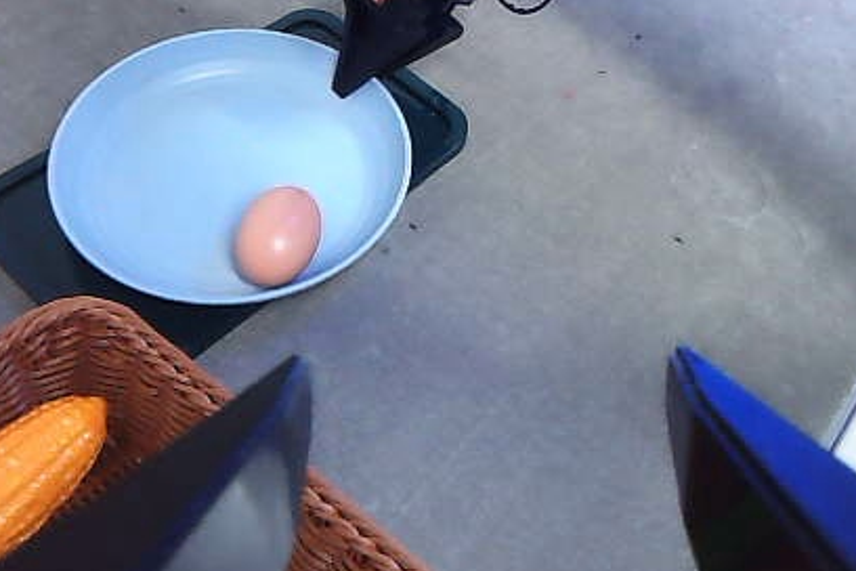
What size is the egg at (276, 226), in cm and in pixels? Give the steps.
True size ≈ 5.9 cm
Opposite edges: (276, 187), (276, 286)
Apparent size = 286 - 187 = 99 px
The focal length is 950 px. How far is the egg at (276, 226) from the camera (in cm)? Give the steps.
Depth = focal length * true size / apparent size = 950 * 5.9 / 99 = 56.6 cm
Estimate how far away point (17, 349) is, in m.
0.435
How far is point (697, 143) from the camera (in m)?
0.664
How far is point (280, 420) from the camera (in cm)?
10.6
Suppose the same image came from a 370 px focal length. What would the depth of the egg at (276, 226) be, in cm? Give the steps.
Depth = focal length * true size / apparent size = 370 * 5.9 / 99 = 22.1 cm
